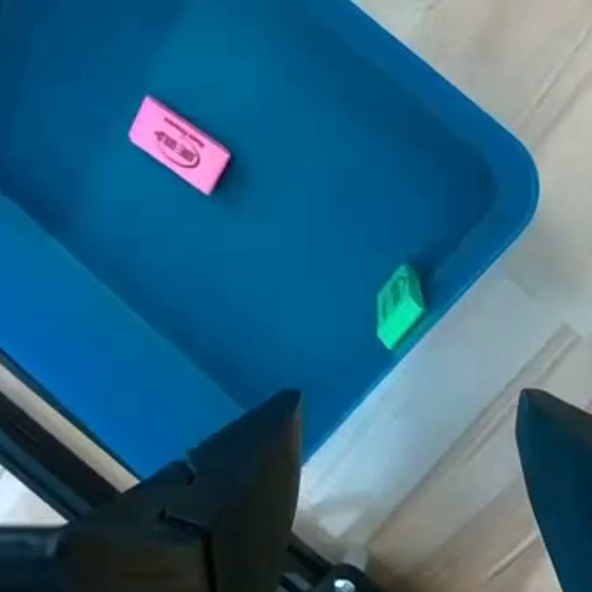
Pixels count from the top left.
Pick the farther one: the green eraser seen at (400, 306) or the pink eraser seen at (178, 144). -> The pink eraser, I'd say.
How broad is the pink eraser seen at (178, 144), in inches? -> Maybe 0.9 inches.
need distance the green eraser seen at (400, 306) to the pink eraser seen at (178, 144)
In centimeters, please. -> The distance is about 12.6 centimeters.
